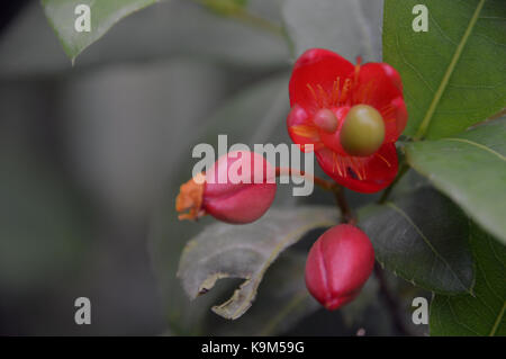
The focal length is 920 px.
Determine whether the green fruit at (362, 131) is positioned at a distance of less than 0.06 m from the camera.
No.
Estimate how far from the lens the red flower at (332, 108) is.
Approx. 0.151 m.
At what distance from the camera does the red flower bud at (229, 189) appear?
Approx. 0.143 m.
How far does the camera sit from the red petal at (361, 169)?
Approx. 0.149 m.
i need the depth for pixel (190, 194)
Approx. 0.142 m.
